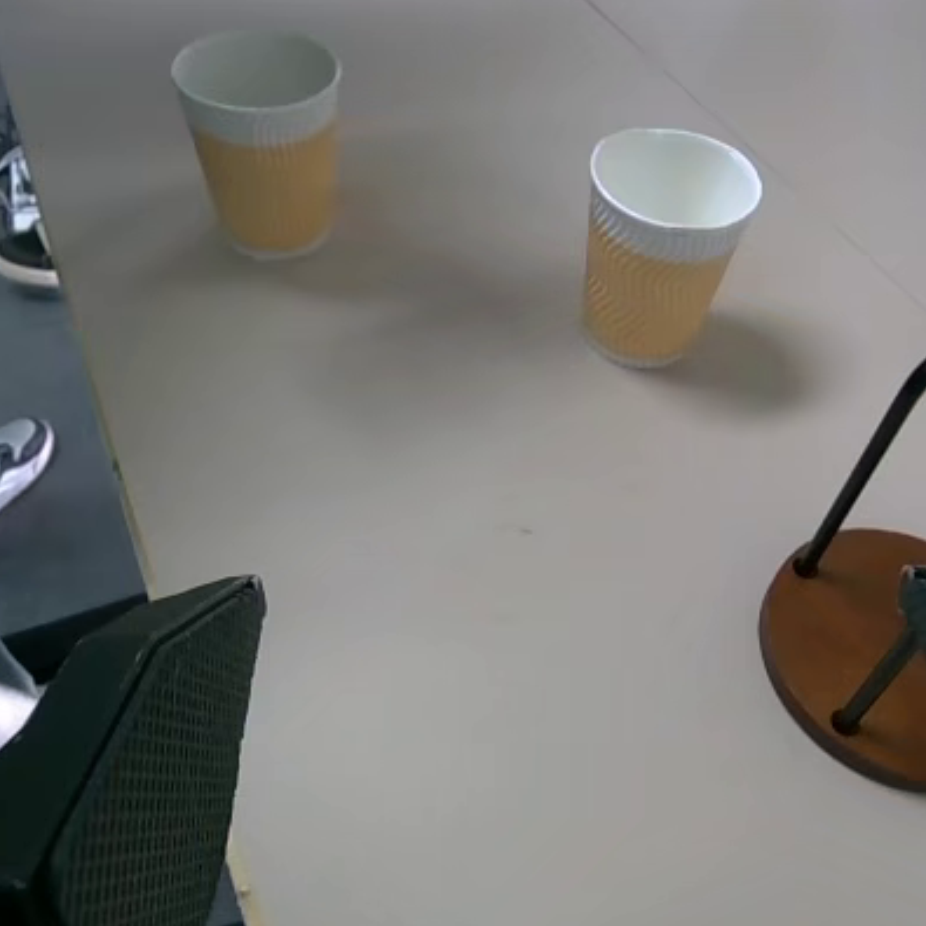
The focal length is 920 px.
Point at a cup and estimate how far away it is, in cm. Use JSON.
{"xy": [247, 130], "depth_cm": 38.9}
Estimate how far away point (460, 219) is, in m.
0.473
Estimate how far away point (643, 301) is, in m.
0.391
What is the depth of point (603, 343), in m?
0.423
